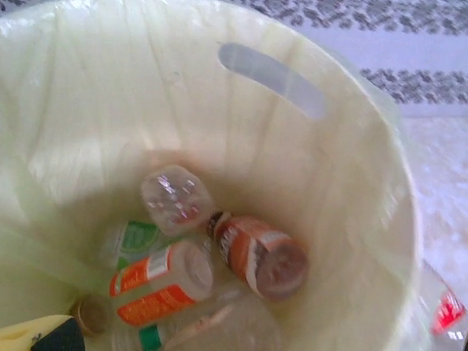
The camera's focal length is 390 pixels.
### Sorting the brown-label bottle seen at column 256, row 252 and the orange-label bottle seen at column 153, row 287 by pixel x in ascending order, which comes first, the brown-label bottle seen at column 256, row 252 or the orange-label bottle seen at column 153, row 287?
the orange-label bottle

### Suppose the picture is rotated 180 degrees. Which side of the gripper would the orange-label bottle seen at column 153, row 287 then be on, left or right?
right

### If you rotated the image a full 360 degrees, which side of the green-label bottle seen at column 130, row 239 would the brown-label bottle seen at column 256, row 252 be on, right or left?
right

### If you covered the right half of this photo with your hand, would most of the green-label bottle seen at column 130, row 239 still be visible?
yes

